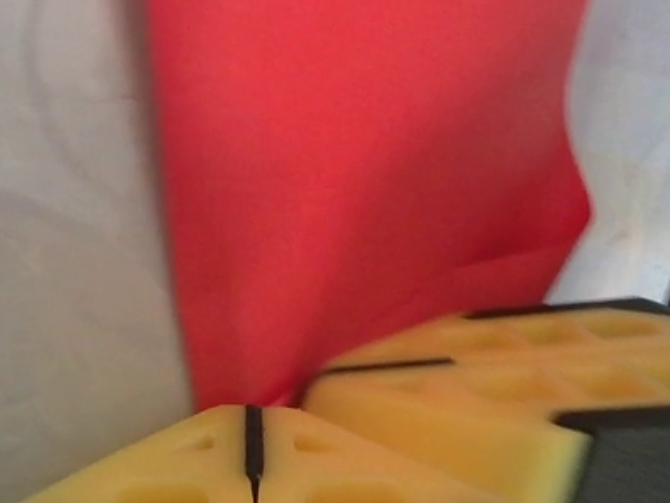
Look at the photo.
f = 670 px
I need to know if the spot at (511,11) is closer than 70 millimeters to the camera. Reply YES or NO.
=> NO
What depth would a depth sensor at the camera report for the spot at (395,169)?
=> about 104 millimeters
Say whether the spot at (636,427) is located less than 53 millimeters from the camera that shot this. Reply YES or NO.
=> NO
Camera-to-spot at (150,311) range?
=> about 80 millimeters
How far away does the spot at (555,422) sit from the point where this was shot?
=> about 87 millimeters
